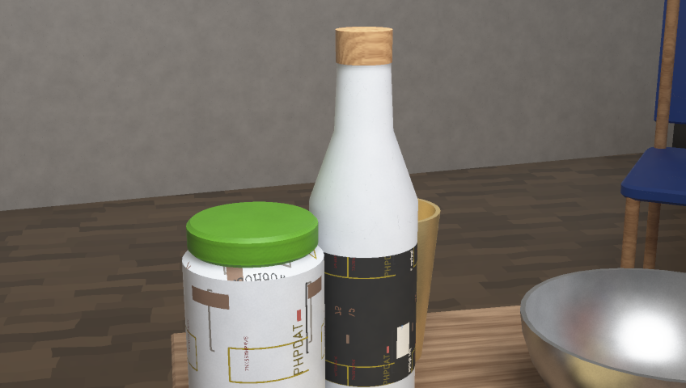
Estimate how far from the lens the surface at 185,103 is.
From the lens, the surface at 185,103 is about 3438mm away.

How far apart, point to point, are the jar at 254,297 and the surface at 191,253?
The real-world distance between the jar at 254,297 and the surface at 191,253 is approximately 41mm.

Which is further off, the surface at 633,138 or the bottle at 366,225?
Out of the surface at 633,138 and the bottle at 366,225, the one further from the camera is the surface at 633,138.

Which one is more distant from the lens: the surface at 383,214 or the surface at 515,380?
Seen from the camera, of the surface at 383,214 and the surface at 515,380 the further one is the surface at 515,380.

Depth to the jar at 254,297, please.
Measured from the camera, the jar at 254,297 is 438mm away.

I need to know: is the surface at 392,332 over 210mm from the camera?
yes

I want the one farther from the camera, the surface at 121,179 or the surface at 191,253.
In terms of distance to the camera, between the surface at 121,179 and the surface at 191,253 the larger belongs to the surface at 121,179.

